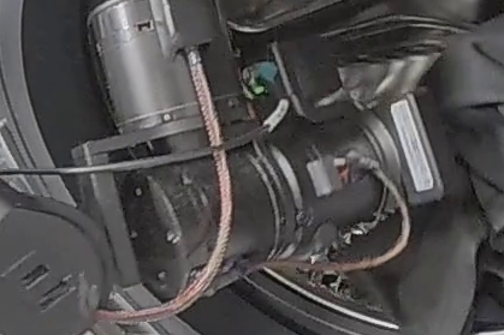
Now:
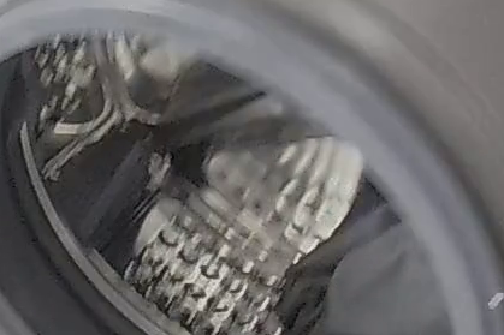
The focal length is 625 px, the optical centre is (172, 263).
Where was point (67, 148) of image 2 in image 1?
hidden
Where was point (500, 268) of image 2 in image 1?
out of view
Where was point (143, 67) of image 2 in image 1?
out of view
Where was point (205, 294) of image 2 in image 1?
hidden
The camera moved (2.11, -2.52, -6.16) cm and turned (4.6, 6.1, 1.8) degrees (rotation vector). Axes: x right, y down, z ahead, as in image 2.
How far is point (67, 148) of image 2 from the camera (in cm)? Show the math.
Same point in image 1: hidden, so can't triangulate
Depth by eye ≈ 62.3 cm
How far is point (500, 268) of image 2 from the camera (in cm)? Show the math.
Same point in image 1: out of view, so can't triangulate
Depth by eye ≈ 19.4 cm
